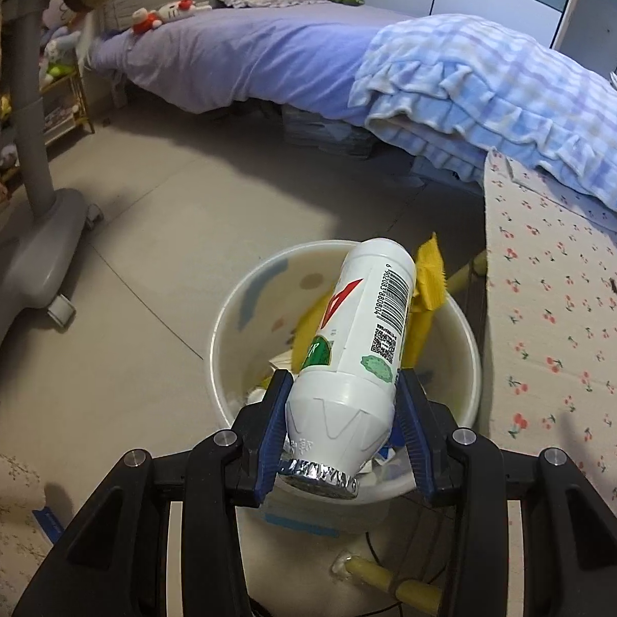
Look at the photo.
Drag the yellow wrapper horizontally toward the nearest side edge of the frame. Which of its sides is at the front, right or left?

Right

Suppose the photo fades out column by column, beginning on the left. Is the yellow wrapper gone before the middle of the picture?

No

